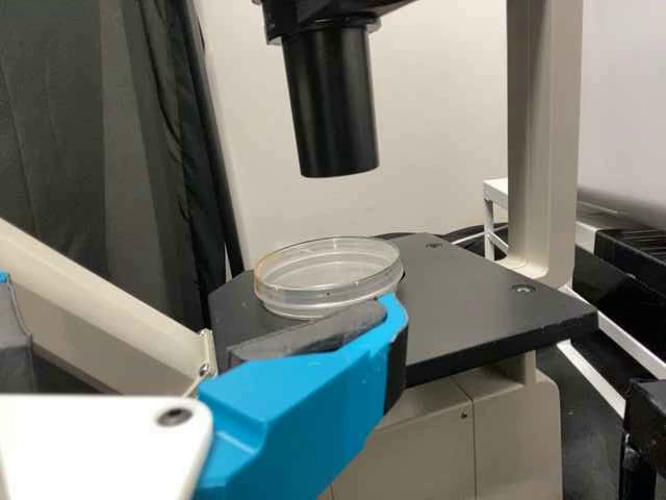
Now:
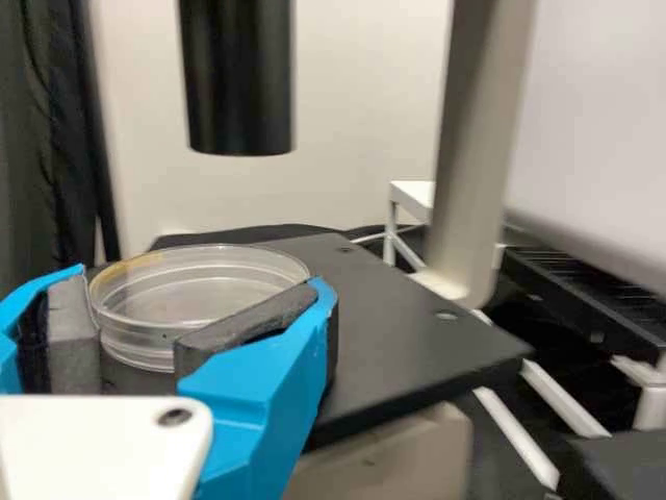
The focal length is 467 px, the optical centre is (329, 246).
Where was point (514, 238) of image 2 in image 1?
[609, 221]
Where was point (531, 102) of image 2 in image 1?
[611, 89]
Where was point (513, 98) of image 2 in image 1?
[567, 96]
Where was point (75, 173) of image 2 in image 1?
[205, 209]
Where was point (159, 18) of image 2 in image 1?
[262, 66]
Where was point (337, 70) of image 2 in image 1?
[424, 83]
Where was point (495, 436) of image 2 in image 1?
[607, 415]
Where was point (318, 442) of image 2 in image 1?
[413, 378]
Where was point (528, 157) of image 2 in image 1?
[614, 142]
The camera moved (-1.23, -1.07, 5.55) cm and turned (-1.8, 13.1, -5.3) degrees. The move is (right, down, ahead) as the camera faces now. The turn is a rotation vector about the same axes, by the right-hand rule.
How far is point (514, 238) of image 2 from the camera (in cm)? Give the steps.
Same point in image 1: (609, 221)
Lens distortion: small
Corrected for the turn = (609, 221) rotated by (1.8, -13.1, 5.3) degrees = (481, 228)
Parallax in x = 481 - 514 = -33 px
Pixels from centre = 481 - 329 = 152 px
Depth = (focal length · move right - pixels from centre · move ahead) / parallax = (467 · (-1.23) - 152 · 5.55) / (-33) = (-574.41 - 843.6) / (-33) = -1418.01 / (-33) = 43.0 cm
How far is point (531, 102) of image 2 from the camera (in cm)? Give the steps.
Same point in image 1: (611, 89)
Lens distortion: small
Corrected for the turn = (611, 89) rotated by (1.8, -13.1, 5.3) degrees = (495, 109)
Parallax in x = 495 - 531 = -36 px
Pixels from centre = 495 - 329 = 166 px
Depth = (focal length · move right - pixels from centre · move ahead) / parallax = (467 · (-1.23) - 166 · 5.55) / (-36) = (-574.41 - 921.3) / (-36) = -1495.71 / (-36) = 41.5 cm
